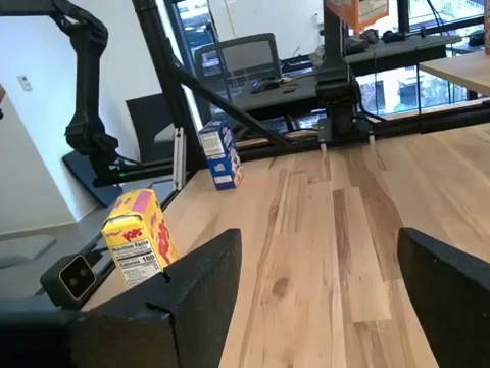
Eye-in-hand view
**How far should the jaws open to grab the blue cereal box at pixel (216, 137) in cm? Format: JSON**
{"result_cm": 6.0}

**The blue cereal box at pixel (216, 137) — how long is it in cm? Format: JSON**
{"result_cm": 13.2}

